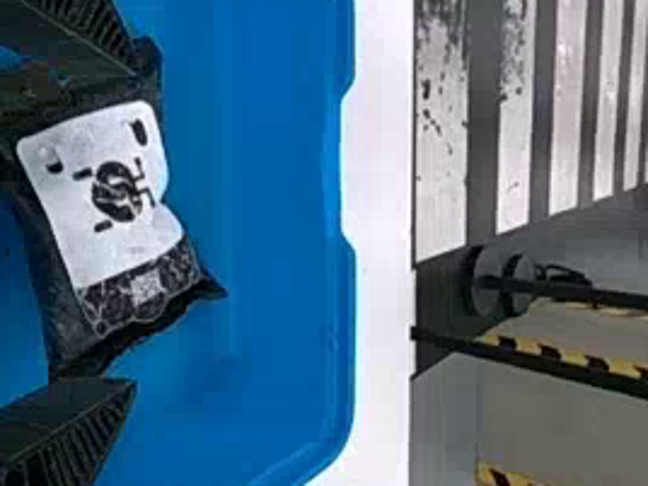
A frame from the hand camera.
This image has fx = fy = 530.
How far into the scene is the spot at (504, 262), counting from the camera? No need to be exact.
around 2.57 m
How far into the scene is the spot at (361, 37), counting from the camera? No need to be exact.
around 0.39 m
How far into the scene is the spot at (576, 211), counting from the camera? No need to be exact.
around 3.42 m
